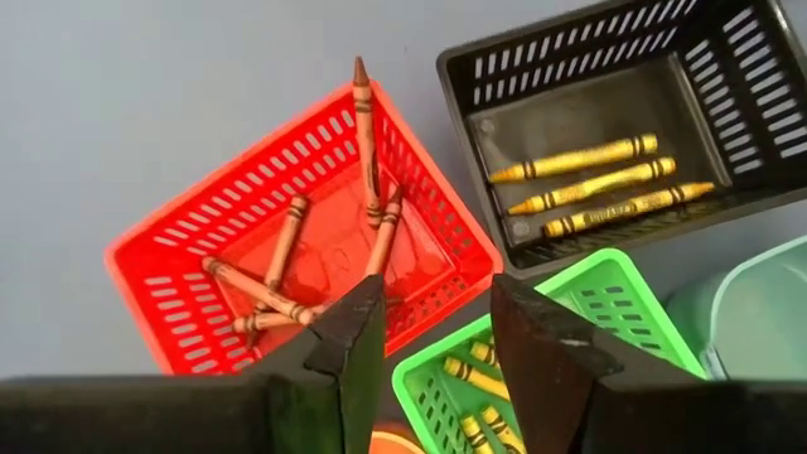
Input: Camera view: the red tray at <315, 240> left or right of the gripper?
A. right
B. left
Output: B. left
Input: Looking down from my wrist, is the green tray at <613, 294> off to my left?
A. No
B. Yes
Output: A. No
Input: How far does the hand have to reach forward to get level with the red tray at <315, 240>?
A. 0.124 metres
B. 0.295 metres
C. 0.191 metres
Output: A. 0.124 metres
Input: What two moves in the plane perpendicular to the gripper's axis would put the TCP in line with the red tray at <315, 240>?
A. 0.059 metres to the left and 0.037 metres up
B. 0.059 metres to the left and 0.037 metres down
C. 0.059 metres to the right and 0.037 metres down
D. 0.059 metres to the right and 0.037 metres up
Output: B. 0.059 metres to the left and 0.037 metres down
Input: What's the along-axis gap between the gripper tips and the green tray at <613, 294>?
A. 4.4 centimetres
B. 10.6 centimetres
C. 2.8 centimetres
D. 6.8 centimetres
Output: D. 6.8 centimetres
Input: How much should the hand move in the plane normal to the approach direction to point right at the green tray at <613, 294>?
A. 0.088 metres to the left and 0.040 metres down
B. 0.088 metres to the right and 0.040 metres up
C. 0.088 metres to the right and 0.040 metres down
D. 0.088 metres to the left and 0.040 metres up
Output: C. 0.088 metres to the right and 0.040 metres down
